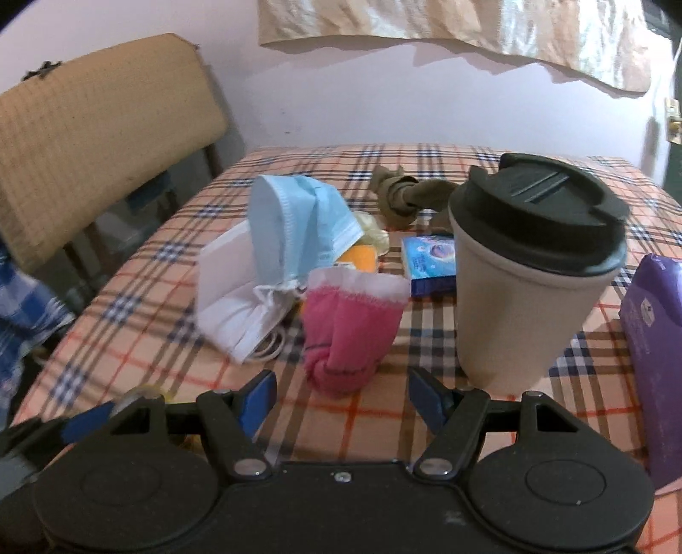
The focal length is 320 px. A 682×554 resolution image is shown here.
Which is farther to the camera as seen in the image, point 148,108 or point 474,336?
point 148,108

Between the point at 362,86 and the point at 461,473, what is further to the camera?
the point at 362,86

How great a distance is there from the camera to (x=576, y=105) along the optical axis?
2.154ft

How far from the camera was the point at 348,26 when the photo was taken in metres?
0.663

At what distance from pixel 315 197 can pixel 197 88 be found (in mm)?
869

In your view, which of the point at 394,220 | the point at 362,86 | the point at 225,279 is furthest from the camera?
the point at 362,86

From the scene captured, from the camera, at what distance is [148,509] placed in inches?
1.46

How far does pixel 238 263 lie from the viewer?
0.769 ft

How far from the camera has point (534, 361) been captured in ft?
0.463

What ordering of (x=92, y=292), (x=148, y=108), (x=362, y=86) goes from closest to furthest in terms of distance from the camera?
(x=148, y=108) → (x=362, y=86) → (x=92, y=292)

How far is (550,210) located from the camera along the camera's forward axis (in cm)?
9.9

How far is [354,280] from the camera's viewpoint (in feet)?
0.567

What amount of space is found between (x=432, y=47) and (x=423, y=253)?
86.4cm

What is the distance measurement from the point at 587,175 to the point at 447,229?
14.2cm

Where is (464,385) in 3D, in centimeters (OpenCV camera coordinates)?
(7.5, 5.4, 18.5)

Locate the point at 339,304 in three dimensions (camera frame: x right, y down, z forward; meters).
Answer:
(-0.002, 0.003, 0.173)

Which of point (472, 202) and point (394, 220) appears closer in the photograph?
point (472, 202)

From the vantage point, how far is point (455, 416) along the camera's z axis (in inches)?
2.98

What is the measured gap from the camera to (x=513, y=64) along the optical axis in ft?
2.134

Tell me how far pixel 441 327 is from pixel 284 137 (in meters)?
1.029

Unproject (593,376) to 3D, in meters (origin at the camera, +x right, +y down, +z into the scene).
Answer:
(0.170, 0.053, 0.163)

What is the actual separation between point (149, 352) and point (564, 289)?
0.931ft

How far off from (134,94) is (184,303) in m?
0.725
